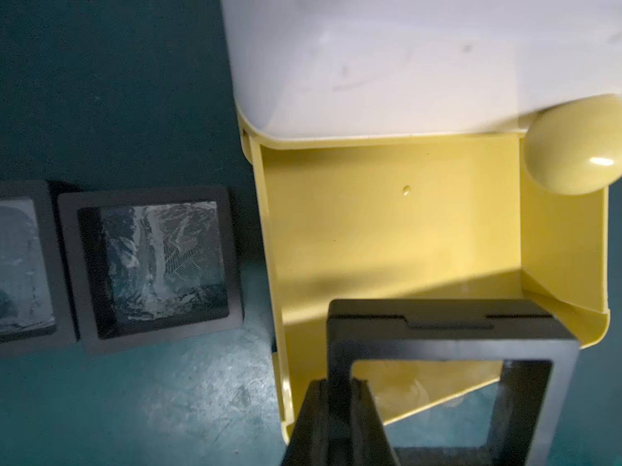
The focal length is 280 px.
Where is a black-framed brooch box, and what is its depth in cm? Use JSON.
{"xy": [149, 241], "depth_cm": 13.9}
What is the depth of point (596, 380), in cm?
25.8
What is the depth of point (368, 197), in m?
0.174
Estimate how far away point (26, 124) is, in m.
0.126
